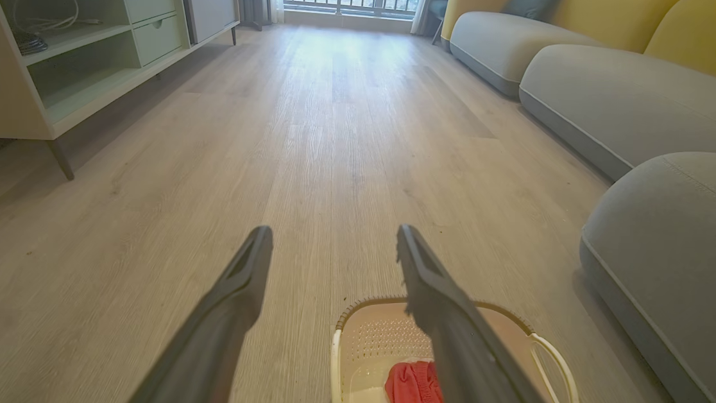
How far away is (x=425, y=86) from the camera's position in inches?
79.42

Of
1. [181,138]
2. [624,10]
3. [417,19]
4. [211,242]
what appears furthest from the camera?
[417,19]

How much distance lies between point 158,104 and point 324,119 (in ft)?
2.569

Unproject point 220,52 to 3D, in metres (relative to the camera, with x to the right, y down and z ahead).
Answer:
(-1.030, -1.116, 2.270)

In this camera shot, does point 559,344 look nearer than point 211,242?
Yes

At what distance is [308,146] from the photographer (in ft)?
3.975

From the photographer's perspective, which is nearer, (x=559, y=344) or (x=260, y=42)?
(x=559, y=344)

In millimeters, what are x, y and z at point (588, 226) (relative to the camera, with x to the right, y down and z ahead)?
(512, 55, 712)

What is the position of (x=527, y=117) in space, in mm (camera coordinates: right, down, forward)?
(910, -452, 1715)

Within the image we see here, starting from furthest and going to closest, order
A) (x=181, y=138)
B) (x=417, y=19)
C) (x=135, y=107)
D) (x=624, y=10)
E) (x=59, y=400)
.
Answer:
(x=417, y=19)
(x=624, y=10)
(x=135, y=107)
(x=181, y=138)
(x=59, y=400)

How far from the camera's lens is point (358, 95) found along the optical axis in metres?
1.760

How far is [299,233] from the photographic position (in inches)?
32.58

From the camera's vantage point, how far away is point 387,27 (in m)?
3.673

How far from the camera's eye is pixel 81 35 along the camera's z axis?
910 millimetres

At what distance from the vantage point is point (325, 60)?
2.348 metres

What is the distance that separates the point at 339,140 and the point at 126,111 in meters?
0.955

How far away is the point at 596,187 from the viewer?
1.183 metres

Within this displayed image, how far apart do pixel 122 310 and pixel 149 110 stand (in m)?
1.083

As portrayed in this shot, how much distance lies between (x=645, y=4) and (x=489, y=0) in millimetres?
1344

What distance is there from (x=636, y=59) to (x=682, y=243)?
1260mm

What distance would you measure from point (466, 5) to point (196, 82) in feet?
8.072

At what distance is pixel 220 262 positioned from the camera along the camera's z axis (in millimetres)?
724

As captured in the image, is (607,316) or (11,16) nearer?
(607,316)
